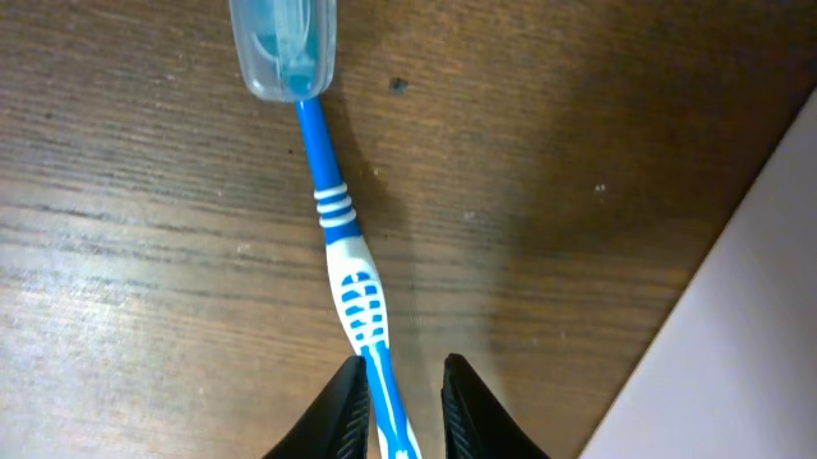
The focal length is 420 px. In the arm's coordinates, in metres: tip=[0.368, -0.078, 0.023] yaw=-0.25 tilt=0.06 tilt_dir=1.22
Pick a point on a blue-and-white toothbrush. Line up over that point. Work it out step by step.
Blue-and-white toothbrush: at (282, 27)
Spot straight below the gripper: (406, 301)
Error right in the image ≈ -0.024 m
Error up in the image ≈ 0.072 m
Image right, in the arm's axes = (cos(yaw), sin(yaw)) = (cos(-0.25), sin(-0.25)) = (0.969, -0.247)
Image up, in the arm's axes = (-sin(yaw), cos(yaw)) = (0.247, 0.969)
Move = error right · image right + error up · image up = -0.024 · (0.969, -0.247) + 0.072 · (0.247, 0.969) = (-0.005, 0.076) m
Goal = tip + move = (0.368, -0.078) + (-0.005, 0.076) = (0.363, -0.002) m
Distance to move = √((-0.005)² + 0.076²) = 0.076 m
Lined up already (within 0.02 m)? 0.076 ≥ 0.02, so no
